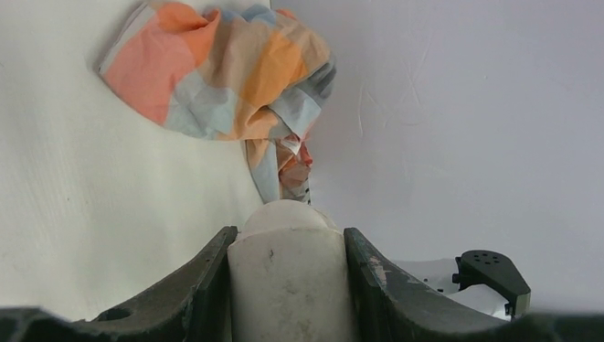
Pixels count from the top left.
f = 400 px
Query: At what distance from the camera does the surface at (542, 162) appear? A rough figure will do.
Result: 28 inches
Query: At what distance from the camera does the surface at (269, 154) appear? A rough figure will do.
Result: 26 inches
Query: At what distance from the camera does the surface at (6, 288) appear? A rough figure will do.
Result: 13 inches
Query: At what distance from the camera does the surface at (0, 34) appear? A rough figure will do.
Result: 12 inches
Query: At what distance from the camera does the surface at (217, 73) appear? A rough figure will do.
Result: 20 inches
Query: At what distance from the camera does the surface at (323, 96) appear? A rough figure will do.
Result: 25 inches
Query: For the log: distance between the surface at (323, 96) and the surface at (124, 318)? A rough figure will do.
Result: 23 inches
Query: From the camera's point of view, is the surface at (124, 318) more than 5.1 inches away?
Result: No
